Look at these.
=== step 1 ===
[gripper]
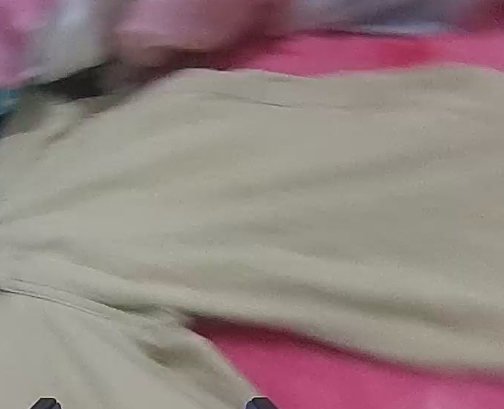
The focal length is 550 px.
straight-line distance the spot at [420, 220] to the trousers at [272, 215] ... 3.3 inches
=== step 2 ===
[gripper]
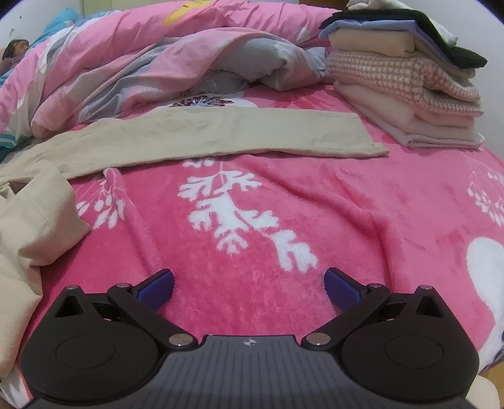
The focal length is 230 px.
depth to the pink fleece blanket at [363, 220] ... 6.3 inches
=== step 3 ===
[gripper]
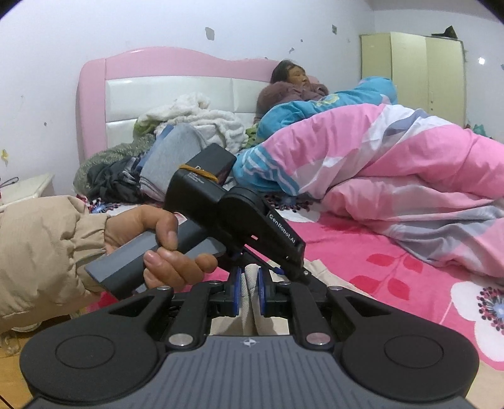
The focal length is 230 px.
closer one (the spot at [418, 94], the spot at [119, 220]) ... The spot at [119, 220]
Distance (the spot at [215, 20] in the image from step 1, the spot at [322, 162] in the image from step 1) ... 6.6 inches
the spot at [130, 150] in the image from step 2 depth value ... 11.1 inches
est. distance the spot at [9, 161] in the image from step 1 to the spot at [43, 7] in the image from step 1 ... 6.0 inches
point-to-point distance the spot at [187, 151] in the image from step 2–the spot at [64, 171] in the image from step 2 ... 7.7 inches
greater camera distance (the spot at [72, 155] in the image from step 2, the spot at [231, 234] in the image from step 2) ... The spot at [72, 155] in the image from step 2
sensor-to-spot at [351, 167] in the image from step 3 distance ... 17.6 inches
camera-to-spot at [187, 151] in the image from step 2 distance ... 10.2 inches
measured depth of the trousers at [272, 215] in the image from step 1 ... 12.7 inches
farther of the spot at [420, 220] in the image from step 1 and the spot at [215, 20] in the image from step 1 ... The spot at [215, 20] in the image from step 1
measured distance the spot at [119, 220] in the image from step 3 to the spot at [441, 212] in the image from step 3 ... 20.5 inches
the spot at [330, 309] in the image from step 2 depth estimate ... 4.8 inches
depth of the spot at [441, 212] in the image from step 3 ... 13.8 inches
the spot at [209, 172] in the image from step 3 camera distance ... 8.5 inches
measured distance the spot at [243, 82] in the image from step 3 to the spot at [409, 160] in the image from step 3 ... 40.7 inches
